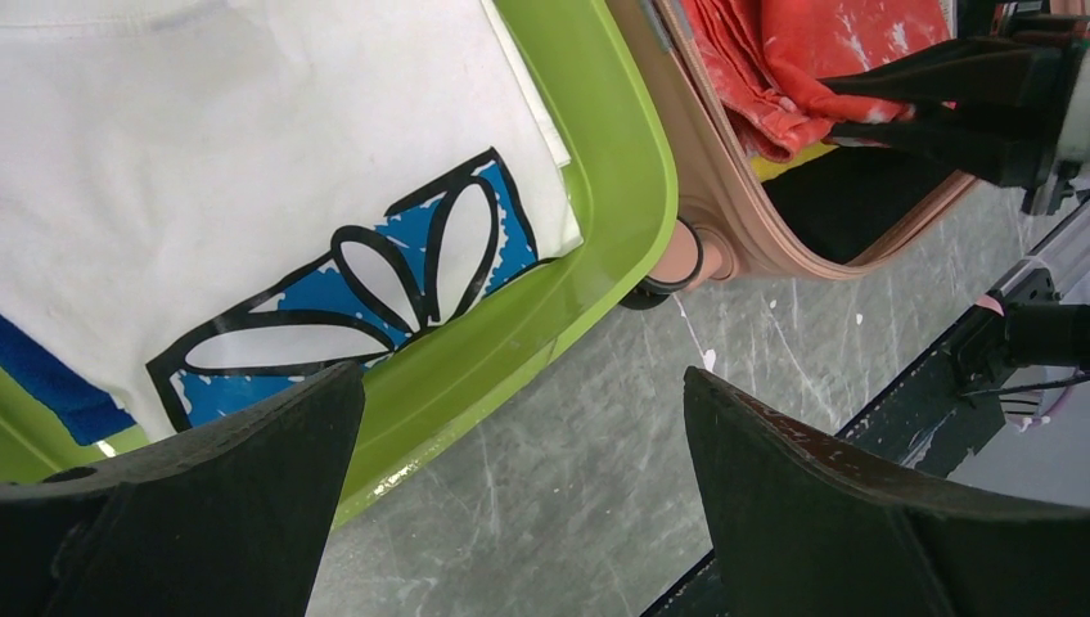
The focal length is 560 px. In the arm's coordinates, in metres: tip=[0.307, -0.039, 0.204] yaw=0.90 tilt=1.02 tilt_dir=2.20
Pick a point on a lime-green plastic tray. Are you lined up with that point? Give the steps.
Lime-green plastic tray: pixel (447, 379)
Going straight down, the gripper lands at: (406, 364)
Offset right in the image ≈ 0.019 m
Offset up in the image ≈ -0.008 m
Image right, in the arm's axes = (cos(yaw), sin(yaw)) = (cos(0.90), sin(0.90)) = (0.622, 0.783)
Image up, in the arm's axes = (-sin(yaw), cos(yaw)) = (-0.783, 0.622)
Move = offset right × image right + offset up × image up = 0.019 × (0.622, 0.783) + (-0.008) × (-0.783, 0.622) = (0.018, 0.010) m
New position = tip + move = (0.307, -0.039) + (0.018, 0.010) = (0.325, -0.029) m
Distance to move = √(0.018² + 0.010²) = 0.021 m
Lined up (within 0.02 m)? 0.021 ≥ 0.02, so no
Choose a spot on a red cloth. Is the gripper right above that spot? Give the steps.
Red cloth: pixel (778, 44)
Going straight down, the gripper lands at: (406, 364)
Offset right in the image ≈ 0.204 m
Offset up in the image ≈ 0.196 m
Image right, in the arm's axes = (cos(yaw), sin(yaw)) = (cos(0.90), sin(0.90)) = (0.622, 0.783)
Image up, in the arm's axes = (-sin(yaw), cos(yaw)) = (-0.783, 0.622)
Move = offset right × image right + offset up × image up = 0.204 × (0.622, 0.783) + 0.196 × (-0.783, 0.622) = (-0.027, 0.282) m
New position = tip + move = (0.307, -0.039) + (-0.027, 0.282) = (0.280, 0.243) m
Distance to move = √((-0.027)² + 0.282²) = 0.283 m
Lined up (within 0.02 m)? 0.283 ≥ 0.02, so no
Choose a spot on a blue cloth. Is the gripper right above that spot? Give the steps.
Blue cloth: pixel (93, 418)
Going straight down, the gripper lands at: (406, 364)
Offset right in the image ≈ -0.141 m
Offset up in the image ≈ -0.025 m
Image right, in the arm's axes = (cos(yaw), sin(yaw)) = (cos(0.90), sin(0.90)) = (0.622, 0.783)
Image up, in the arm's axes = (-sin(yaw), cos(yaw)) = (-0.783, 0.622)
Move = offset right × image right + offset up × image up = -0.141 × (0.622, 0.783) + (-0.025) × (-0.783, 0.622) = (-0.068, -0.126) m
New position = tip + move = (0.307, -0.039) + (-0.068, -0.126) = (0.239, -0.165) m
Distance to move = √((-0.068)² + (-0.126)²) = 0.143 m
Lined up (within 0.02 m)? 0.143 ≥ 0.02, so no
